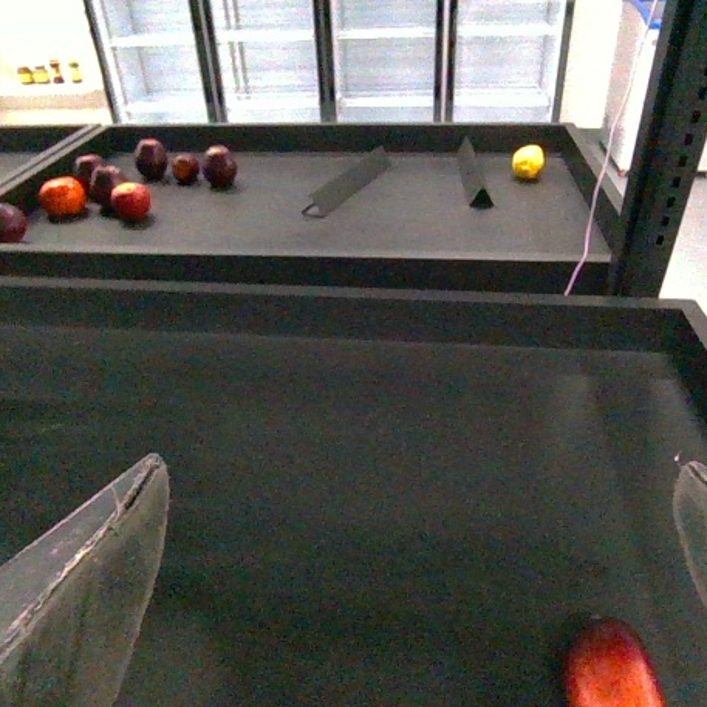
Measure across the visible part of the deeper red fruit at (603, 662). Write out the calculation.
Actual size ≈ 5.7 cm
Edges: (566, 662), (650, 662)
Size in pixels = 650 - 566 = 84 px
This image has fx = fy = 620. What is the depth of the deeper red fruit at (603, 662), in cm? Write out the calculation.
Depth = focal length * actual size / size in pixels = 620 * 5.7 / 84 = 42.1 cm
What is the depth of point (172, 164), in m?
1.486
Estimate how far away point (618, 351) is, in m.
0.823
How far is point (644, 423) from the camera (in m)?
0.704
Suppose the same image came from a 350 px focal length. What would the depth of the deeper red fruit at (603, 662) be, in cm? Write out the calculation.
Depth = focal length * actual size / size in pixels = 350 * 5.7 / 84 = 23.8 cm
